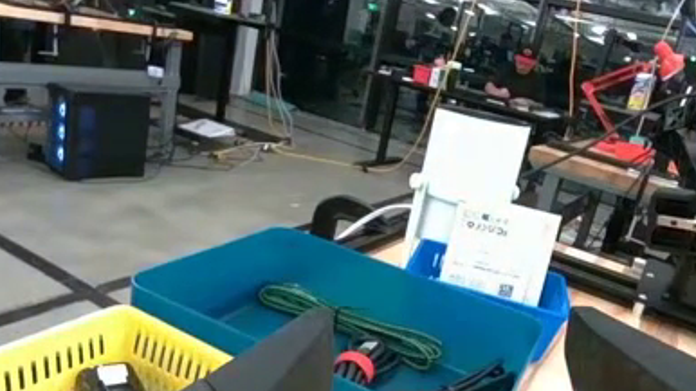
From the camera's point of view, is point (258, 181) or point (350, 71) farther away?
point (350, 71)
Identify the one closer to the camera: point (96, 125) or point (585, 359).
point (585, 359)
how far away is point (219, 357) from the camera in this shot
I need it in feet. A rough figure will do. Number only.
1
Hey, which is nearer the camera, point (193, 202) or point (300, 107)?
point (193, 202)
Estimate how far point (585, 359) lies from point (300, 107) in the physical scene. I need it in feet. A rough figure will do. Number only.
19
